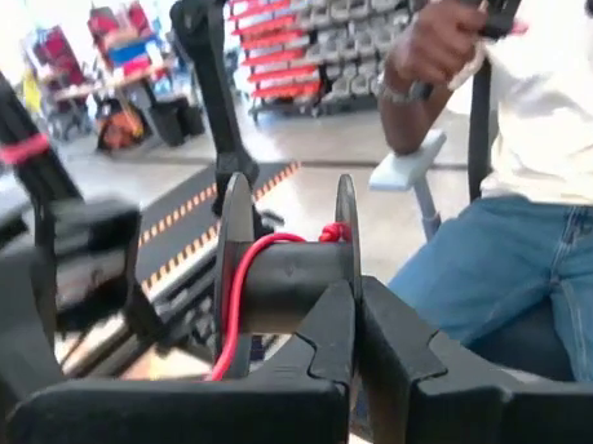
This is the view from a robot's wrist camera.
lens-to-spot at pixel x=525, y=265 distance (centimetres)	72
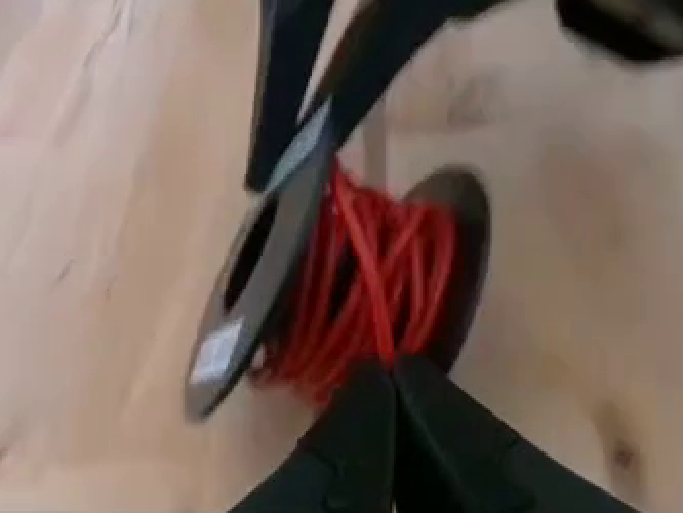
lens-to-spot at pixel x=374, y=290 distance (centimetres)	12
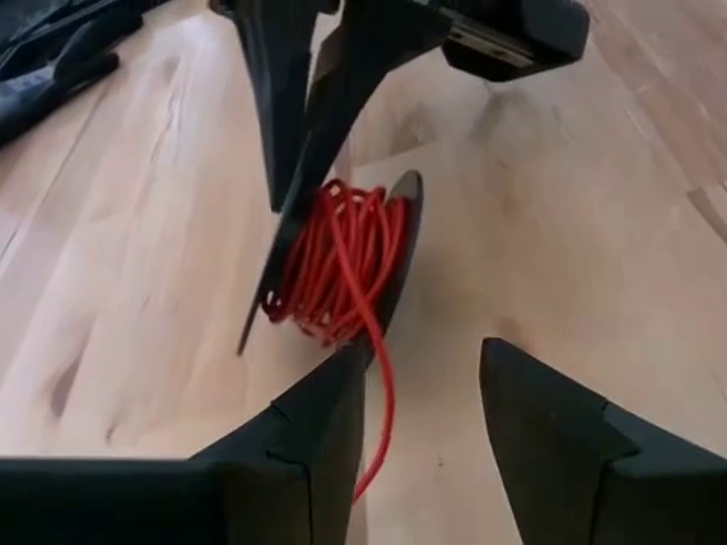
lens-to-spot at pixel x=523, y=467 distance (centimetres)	8
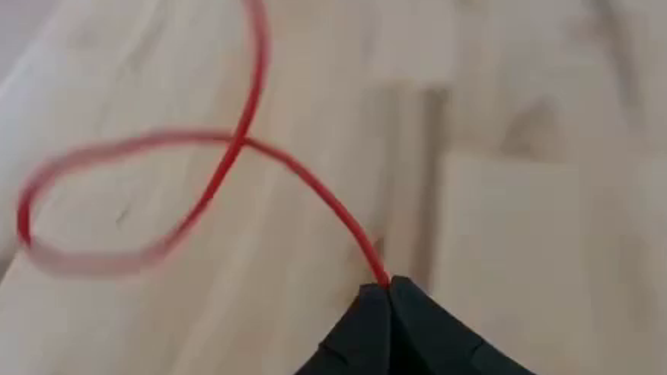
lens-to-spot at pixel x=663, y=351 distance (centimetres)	14
